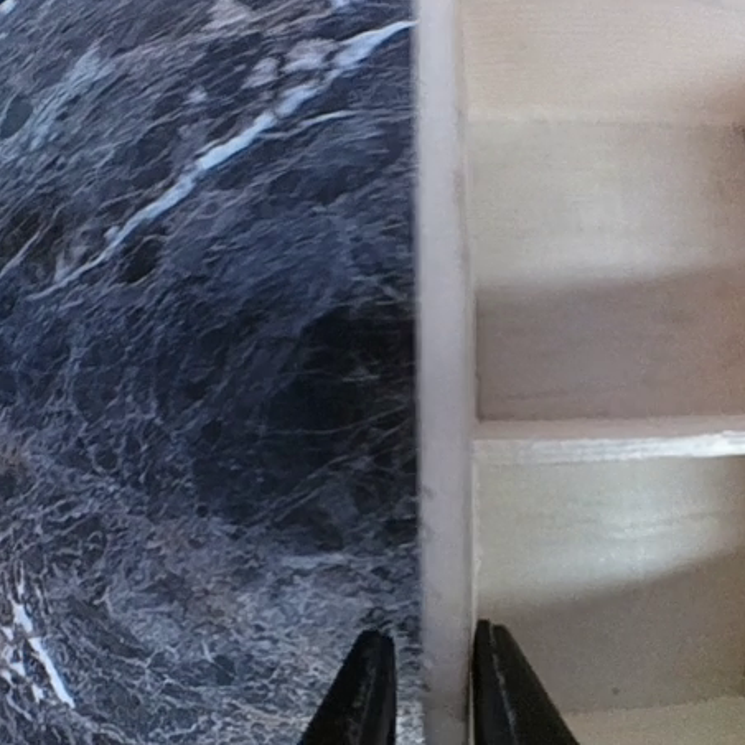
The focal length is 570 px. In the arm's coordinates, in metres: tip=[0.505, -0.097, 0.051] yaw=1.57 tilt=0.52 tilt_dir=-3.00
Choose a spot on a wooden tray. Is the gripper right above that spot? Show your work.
Wooden tray: pixel (689, 243)
Where the gripper would land: (434, 650)
Error right in the image: about 0.059 m
Error up in the image: about 0.080 m
Image right, in the arm's axes = (cos(yaw), sin(yaw)) = (cos(1.57), sin(1.57)) = (0.001, 1.000)
Image up, in the arm's axes = (-sin(yaw), cos(yaw)) = (-1.000, 0.001)
Move = error right * image right + error up * image up = 0.059 * (0.001, 1.000) + 0.080 * (-1.000, 0.001) = (-0.080, 0.059) m
Target = tip + move = (0.505, -0.097) + (-0.080, 0.059) = (0.425, -0.038) m
Distance to move = sqrt((-0.080)^2 + 0.059^2) = 0.099 m
Lined up (within 0.02 m)? 0.099 >= 0.02, so no
